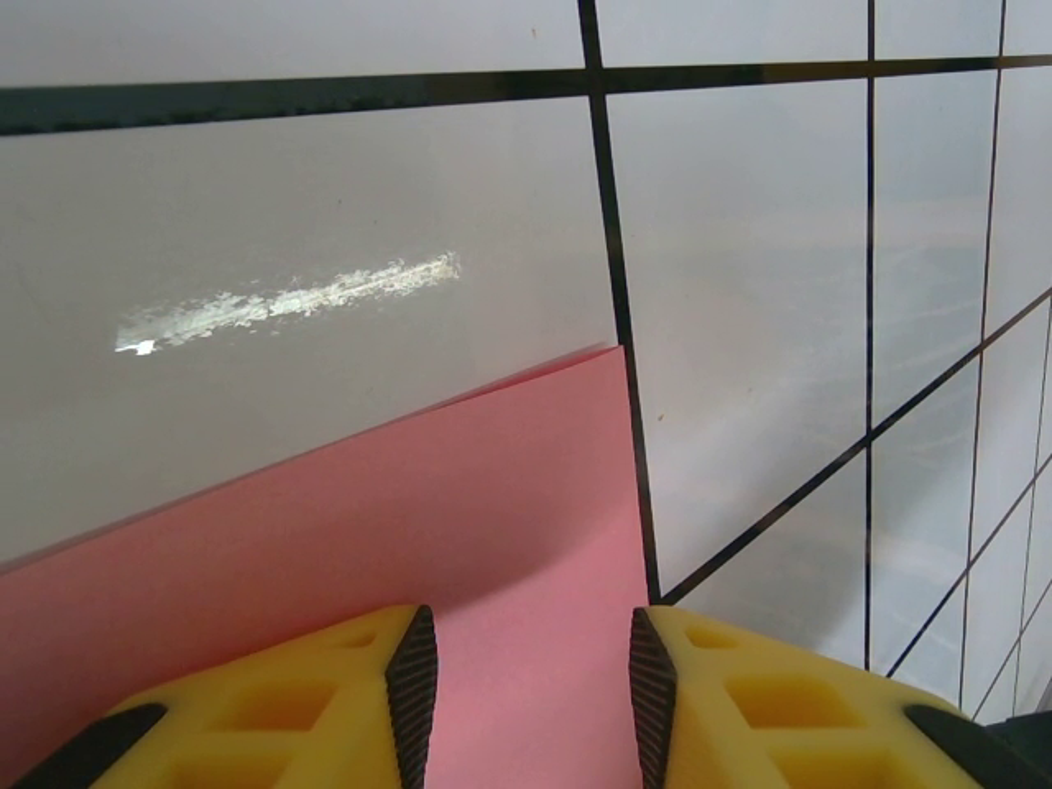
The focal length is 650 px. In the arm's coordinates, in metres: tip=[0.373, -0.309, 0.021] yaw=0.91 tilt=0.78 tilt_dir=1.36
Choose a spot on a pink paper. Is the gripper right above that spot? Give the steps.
Pink paper: pixel (484, 508)
Going straight down, the gripper lands at: (483, 607)
Gap right in the picture ≈ 0.001 m
Gap up in the picture ≈ 0.016 m
Picture right, in the arm's axes = (cos(yaw), sin(yaw)) = (cos(0.91), sin(0.91)) = (0.614, 0.790)
Picture up, in the arm's axes = (-sin(yaw), cos(yaw)) = (-0.790, 0.614)
Move = gap right * picture right + gap up * picture up = 0.001 * (0.614, 0.790) + 0.016 * (-0.790, 0.614) = (-0.012, 0.011) m
Goal = tip + move = (0.373, -0.309) + (-0.012, 0.011) = (0.361, -0.298) m
Length of the move = sqrt((-0.012)^2 + 0.011^2) = 0.016 m
Lined up (within 0.02 m)? 0.016 < 0.02, so yes
